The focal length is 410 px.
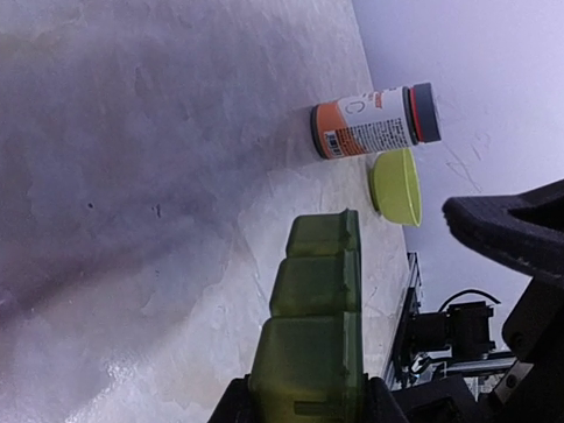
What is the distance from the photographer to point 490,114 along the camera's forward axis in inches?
25.57

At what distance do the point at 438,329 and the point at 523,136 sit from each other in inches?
14.64

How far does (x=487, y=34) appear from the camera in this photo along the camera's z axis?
604mm

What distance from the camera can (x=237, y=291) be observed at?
0.723 feet

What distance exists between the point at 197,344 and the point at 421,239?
67.3 cm

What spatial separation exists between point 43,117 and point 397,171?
425mm

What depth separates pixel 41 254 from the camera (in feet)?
0.391

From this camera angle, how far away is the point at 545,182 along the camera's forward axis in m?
0.644

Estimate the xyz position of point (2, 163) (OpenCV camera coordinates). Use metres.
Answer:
(-0.088, -0.014, 0.109)

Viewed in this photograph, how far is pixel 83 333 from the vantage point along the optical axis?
0.424ft

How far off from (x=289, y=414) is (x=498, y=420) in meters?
0.101

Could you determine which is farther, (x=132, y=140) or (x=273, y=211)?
(x=273, y=211)

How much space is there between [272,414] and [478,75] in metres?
0.709

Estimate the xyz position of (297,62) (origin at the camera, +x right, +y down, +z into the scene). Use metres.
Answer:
(0.013, -0.132, 0.349)

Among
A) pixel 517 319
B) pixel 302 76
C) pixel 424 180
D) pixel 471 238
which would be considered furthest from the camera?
pixel 424 180

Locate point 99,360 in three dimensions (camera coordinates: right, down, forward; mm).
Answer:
(-66, 54, 133)

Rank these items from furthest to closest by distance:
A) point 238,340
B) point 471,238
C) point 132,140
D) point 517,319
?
point 238,340
point 132,140
point 517,319
point 471,238

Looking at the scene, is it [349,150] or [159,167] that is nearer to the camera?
[159,167]

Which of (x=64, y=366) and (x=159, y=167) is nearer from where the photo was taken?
(x=64, y=366)

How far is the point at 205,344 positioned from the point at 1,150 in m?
0.127

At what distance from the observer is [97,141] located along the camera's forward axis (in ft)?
0.479

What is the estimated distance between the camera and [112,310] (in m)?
0.143

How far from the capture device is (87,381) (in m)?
0.126
